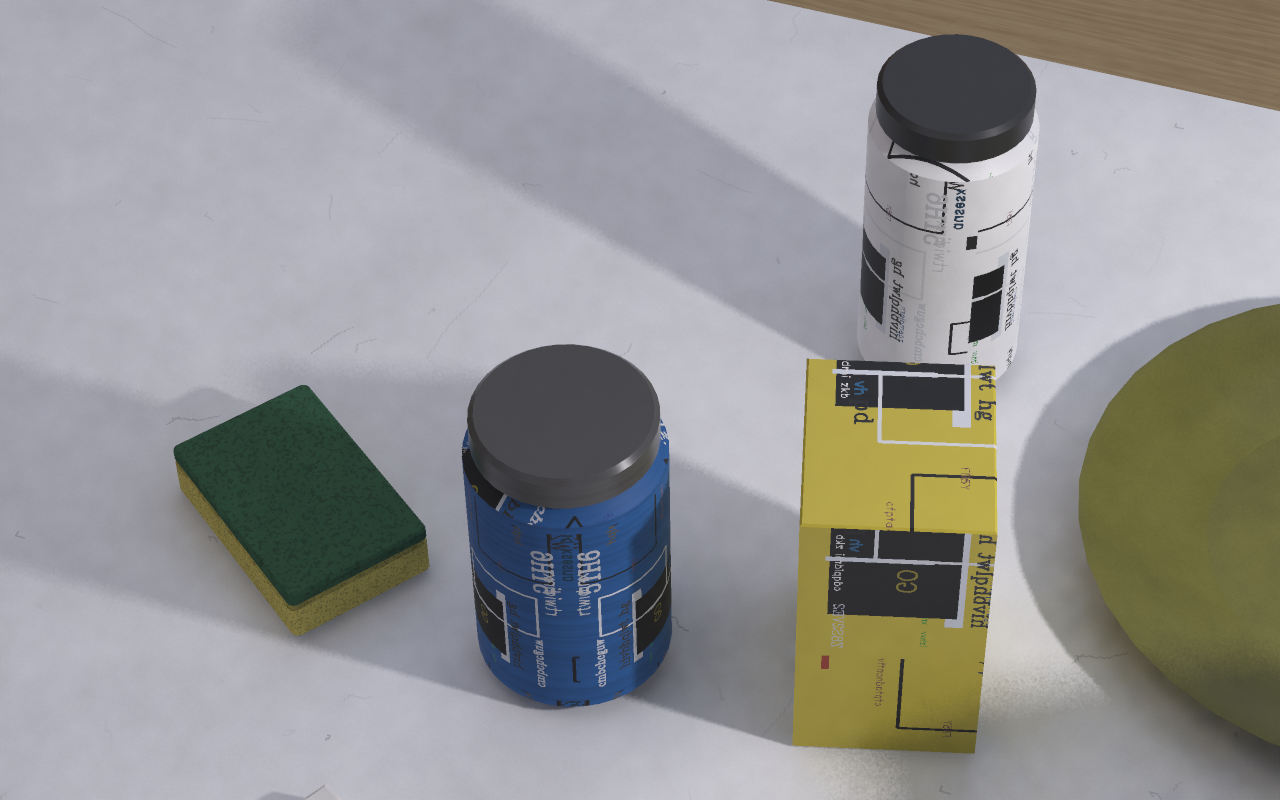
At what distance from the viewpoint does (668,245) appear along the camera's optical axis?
1299 mm

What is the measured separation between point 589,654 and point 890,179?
211mm

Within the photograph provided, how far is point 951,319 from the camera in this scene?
1.20 m

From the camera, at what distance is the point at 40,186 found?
1330mm

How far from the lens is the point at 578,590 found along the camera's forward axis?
1.08 m

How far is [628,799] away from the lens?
1110mm

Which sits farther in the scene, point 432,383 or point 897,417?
point 432,383

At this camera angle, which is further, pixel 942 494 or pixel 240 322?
pixel 240 322

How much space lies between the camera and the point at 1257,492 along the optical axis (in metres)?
1.20

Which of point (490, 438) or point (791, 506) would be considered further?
point (791, 506)

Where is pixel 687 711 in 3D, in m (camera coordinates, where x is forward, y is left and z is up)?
(1.136, -0.017, -0.113)

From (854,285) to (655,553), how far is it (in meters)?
0.23

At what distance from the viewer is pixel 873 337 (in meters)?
1.23

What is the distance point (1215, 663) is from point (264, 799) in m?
0.34

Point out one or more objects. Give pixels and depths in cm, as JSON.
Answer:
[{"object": "box", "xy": [894, 554], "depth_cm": 104.2}, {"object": "jar", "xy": [947, 204], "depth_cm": 115.4}]

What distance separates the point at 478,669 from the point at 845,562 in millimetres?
171

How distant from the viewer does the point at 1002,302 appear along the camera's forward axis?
1.20m

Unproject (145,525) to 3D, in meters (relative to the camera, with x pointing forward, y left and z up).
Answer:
(1.201, 0.190, -0.048)
